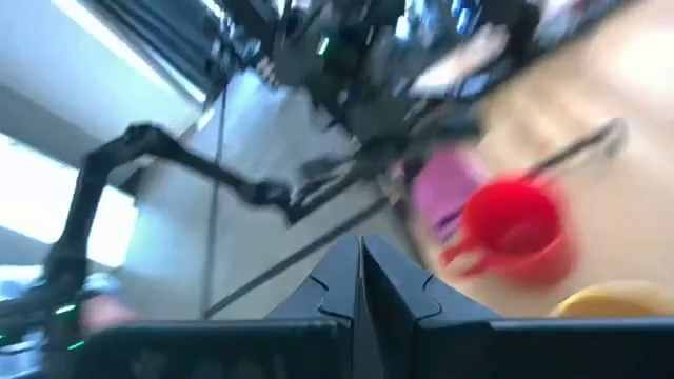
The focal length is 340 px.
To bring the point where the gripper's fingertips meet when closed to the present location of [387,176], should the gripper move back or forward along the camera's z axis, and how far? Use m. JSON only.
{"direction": "forward", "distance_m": 0.236}

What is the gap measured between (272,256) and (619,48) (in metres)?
1.936

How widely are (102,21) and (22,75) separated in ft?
3.010

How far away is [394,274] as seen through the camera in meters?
0.075

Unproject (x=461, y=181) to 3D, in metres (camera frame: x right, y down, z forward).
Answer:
(0.221, -0.012, 0.596)

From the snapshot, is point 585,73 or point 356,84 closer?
point 356,84

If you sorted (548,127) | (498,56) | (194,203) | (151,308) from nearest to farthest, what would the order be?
(548,127)
(498,56)
(151,308)
(194,203)

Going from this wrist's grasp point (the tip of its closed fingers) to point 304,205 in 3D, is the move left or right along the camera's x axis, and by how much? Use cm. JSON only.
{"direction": "left", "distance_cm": 8.2}

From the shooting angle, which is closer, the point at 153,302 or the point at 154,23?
the point at 153,302

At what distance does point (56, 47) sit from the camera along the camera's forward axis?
324.4 cm

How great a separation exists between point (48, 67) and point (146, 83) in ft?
2.760

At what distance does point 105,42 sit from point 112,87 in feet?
1.492

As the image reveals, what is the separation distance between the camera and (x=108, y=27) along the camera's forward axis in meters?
3.317

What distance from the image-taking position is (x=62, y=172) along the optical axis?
3.673m

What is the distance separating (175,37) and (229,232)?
229.7 cm

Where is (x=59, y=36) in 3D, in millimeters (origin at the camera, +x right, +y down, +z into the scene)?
(-2613, -1444, 3210)

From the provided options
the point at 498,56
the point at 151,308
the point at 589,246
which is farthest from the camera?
the point at 151,308

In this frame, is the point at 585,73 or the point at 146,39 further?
the point at 146,39

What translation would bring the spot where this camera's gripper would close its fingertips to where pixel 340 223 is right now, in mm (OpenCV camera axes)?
(22, 179, 1811)

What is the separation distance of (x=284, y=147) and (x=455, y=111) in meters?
2.465

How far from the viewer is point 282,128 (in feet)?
9.484

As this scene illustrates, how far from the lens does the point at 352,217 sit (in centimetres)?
188.0

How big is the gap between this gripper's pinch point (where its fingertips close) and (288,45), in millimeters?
246

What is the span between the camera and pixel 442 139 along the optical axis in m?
0.328

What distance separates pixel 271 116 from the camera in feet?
10.432

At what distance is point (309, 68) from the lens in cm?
30.3

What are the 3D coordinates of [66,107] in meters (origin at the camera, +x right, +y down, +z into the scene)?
(-2.797, -0.841, 3.530)
